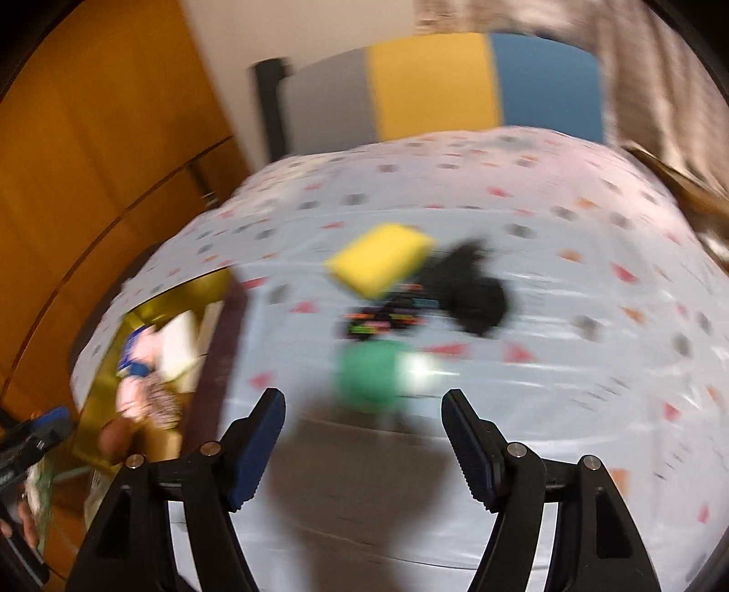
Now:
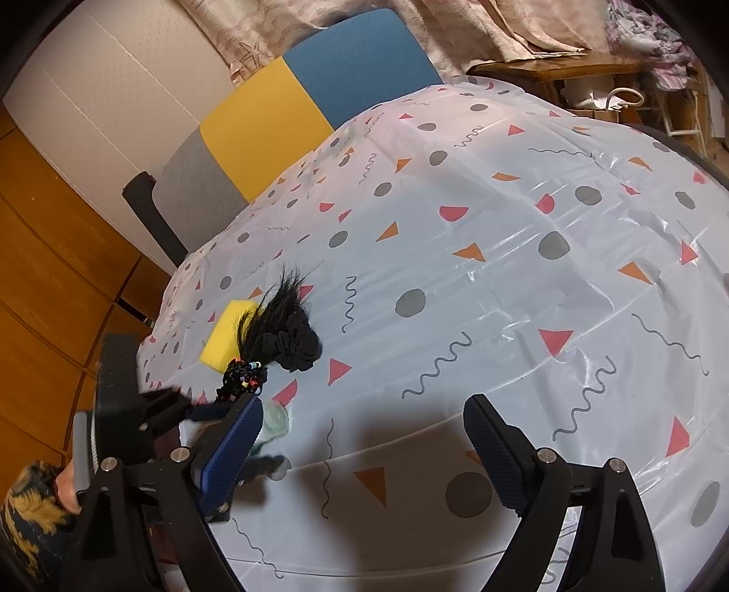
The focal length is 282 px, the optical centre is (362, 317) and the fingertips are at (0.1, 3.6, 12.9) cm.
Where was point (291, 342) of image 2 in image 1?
[494, 305]
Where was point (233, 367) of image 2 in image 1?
[407, 295]
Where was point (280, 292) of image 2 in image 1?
[468, 247]
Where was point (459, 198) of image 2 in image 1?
[631, 265]
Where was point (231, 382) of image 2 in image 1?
[389, 308]
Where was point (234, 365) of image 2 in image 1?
[409, 293]
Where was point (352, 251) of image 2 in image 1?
[533, 250]
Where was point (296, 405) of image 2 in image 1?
[464, 367]
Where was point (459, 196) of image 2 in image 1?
[631, 264]
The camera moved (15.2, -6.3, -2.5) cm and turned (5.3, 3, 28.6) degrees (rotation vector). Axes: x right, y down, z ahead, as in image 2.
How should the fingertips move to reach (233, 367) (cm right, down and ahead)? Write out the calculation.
Match in image 1: (407, 295)
Lens distortion: too large to triangulate
Depth by eye ~ 27.3 cm
Right of the camera ~ -13.7 cm
Down from the camera ~ 5.3 cm
From the fingertips = (right, down, depth) - fingertips = (-13.7, 5.3, 27.3) - (0.1, 3.6, 12.9) = (-13.8, 1.7, 14.4) cm
Between the fingers? no
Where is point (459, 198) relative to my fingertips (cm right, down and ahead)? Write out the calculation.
Match in image 1: (631, 265)
Lens distortion: too large to triangulate
Depth by eye ~ 28.1 cm
Right of the camera ~ 10.9 cm
Down from the camera ~ -13.4 cm
From the fingertips = (right, down, depth) - fingertips = (10.9, -13.4, 28.1) - (0.1, 3.6, 12.9) = (10.8, -17.0, 15.2) cm
Between the fingers? no
